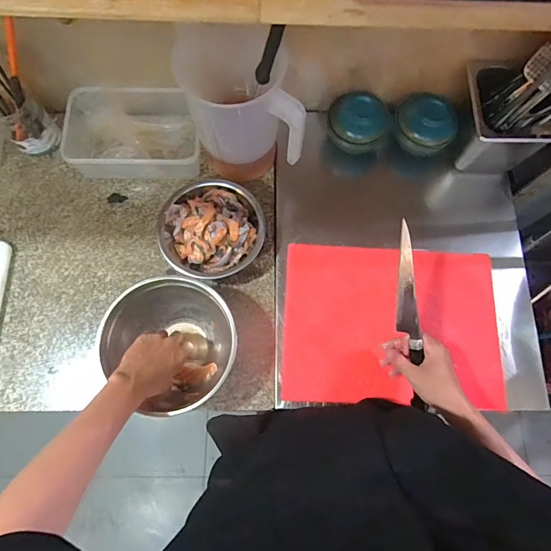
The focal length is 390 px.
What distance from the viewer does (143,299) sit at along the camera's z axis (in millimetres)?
704

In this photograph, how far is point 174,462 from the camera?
5.080 feet

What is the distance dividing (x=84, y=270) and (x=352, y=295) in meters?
0.510

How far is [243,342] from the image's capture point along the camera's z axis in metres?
0.707

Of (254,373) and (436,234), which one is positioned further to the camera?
(436,234)

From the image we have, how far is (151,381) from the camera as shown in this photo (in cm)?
55.4

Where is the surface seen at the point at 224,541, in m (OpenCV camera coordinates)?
(-0.042, 0.217, 0.317)

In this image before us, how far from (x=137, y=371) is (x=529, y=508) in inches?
18.15

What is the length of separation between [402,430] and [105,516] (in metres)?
1.430

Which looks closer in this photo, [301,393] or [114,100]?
[301,393]

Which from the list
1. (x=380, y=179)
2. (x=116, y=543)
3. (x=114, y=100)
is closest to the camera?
(x=114, y=100)

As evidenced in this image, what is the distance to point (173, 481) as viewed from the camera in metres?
1.509

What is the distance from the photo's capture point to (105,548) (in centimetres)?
135.3

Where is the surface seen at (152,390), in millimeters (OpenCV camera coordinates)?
(-175, 164, 554)

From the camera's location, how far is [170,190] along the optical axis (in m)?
0.792

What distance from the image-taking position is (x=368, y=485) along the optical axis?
362 millimetres

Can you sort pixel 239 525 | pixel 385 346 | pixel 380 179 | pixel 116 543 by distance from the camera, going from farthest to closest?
pixel 116 543 → pixel 380 179 → pixel 385 346 → pixel 239 525

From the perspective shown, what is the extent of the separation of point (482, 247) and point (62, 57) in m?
0.936

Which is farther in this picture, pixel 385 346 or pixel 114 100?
pixel 114 100

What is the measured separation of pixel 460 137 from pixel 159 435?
1.491 metres

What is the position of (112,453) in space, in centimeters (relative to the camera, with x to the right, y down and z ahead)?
(-63.7, 69.8, 152.2)

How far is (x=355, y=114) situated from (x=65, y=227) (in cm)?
61.1

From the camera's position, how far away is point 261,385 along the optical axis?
687 mm
